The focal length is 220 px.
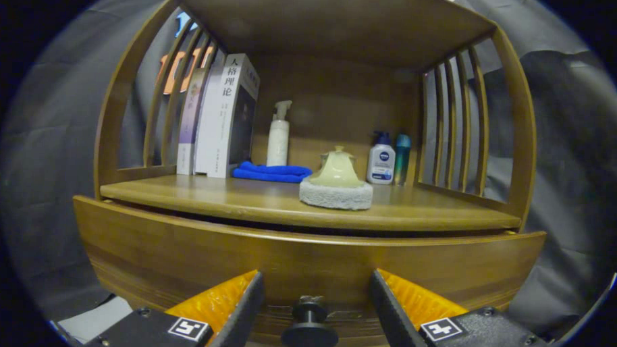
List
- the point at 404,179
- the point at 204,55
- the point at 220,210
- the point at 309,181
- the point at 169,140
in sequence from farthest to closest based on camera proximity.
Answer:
the point at 404,179
the point at 204,55
the point at 169,140
the point at 309,181
the point at 220,210

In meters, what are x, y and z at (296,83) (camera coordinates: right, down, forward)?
(-0.034, -0.265, 0.524)

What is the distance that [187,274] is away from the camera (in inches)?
5.90

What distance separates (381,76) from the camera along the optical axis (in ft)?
1.717

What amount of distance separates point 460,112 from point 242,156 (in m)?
0.476

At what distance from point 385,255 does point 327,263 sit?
0.044m

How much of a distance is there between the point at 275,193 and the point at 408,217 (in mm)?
156

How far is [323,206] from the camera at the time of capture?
0.683 feet

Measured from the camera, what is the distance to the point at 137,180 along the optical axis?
25.3cm

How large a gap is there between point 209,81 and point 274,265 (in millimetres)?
394

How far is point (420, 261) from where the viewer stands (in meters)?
0.148

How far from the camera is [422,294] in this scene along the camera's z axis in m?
0.097

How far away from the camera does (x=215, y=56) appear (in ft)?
1.419

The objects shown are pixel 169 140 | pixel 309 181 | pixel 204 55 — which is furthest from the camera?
pixel 204 55

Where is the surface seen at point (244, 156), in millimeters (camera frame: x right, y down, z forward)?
(-144, -44, 479)

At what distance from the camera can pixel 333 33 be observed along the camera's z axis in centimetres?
39.0

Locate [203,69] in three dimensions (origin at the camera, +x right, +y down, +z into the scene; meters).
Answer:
(-0.212, -0.246, 0.363)

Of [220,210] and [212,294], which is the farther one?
[220,210]

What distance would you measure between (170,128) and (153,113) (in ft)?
0.210

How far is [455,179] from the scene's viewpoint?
37.5cm

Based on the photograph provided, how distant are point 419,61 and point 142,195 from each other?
2.066 ft

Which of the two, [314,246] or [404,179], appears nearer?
[314,246]
